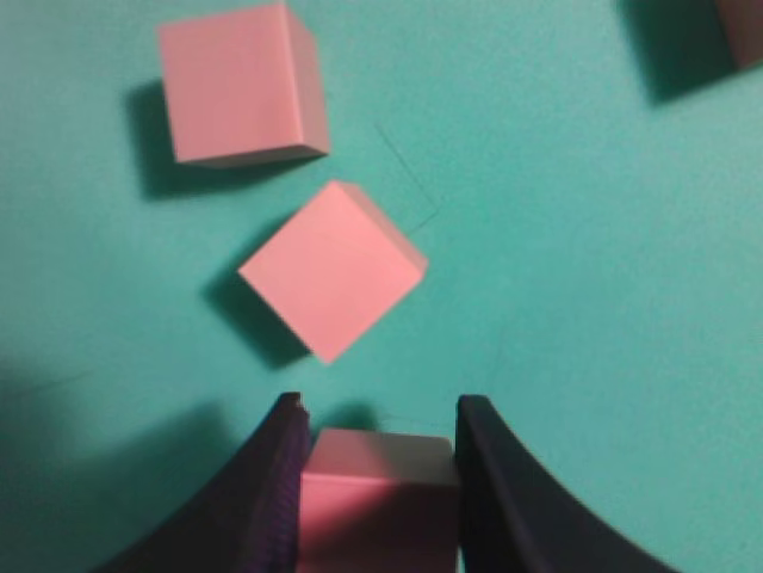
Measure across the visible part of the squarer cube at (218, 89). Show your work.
Actual size ~ 3.9 cm
Edge pixels: (164, 97), (320, 76)
Size in pixels = sqrt((320 - 164)**2 + (97 - 76)**2) = 157 px
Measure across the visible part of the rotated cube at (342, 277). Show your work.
Actual size ~ 2.9 cm
Edge pixels: (290, 220), (379, 317)
Size in pixels = sqrt((379 - 290)**2 + (317 - 220)**2) = 132 px
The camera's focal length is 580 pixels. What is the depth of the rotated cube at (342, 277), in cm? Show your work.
Depth = focal length * actual size / size in pixels = 580 * 2.9 / 132 = 12.7 cm
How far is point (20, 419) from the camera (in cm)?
17.3
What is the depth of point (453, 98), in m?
0.152
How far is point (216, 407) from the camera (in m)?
0.166
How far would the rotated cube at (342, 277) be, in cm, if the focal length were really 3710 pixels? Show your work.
Depth = focal length * actual size / size in pixels = 3710 * 2.9 / 132 = 81.5 cm
